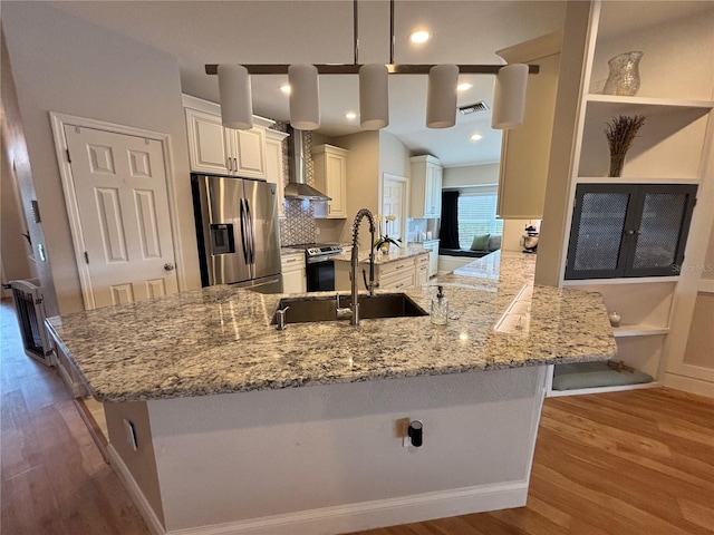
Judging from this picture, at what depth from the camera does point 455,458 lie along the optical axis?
125 centimetres

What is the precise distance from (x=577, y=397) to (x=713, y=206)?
152 cm

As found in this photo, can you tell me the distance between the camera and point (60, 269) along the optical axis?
79.7 inches

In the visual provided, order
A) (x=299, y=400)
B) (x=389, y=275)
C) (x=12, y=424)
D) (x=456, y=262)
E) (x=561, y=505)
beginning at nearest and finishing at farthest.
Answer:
(x=299, y=400)
(x=561, y=505)
(x=12, y=424)
(x=389, y=275)
(x=456, y=262)

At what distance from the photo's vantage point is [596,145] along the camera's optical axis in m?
2.21

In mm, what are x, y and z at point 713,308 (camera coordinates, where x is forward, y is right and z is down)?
(2049, 2422, 277)

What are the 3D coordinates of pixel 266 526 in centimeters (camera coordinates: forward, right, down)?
(118, -36, 102)

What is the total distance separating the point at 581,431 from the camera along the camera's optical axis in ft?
5.87

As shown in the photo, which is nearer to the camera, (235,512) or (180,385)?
(180,385)

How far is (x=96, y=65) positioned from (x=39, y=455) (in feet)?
8.09

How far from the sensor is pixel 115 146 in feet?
7.10

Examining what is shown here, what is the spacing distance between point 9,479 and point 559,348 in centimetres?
264

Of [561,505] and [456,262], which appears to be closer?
[561,505]

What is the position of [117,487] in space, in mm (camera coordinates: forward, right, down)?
(1478, -1173, 1080)

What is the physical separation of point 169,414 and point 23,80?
88.9 inches

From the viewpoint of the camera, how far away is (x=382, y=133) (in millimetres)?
4473

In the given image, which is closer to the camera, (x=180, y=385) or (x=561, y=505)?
(x=180, y=385)

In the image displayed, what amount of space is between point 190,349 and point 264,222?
2.23 meters

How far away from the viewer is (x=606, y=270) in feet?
6.62

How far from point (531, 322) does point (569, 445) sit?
99 centimetres

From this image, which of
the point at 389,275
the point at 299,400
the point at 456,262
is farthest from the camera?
the point at 456,262

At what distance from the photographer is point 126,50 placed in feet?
7.14

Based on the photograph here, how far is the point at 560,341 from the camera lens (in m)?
1.07
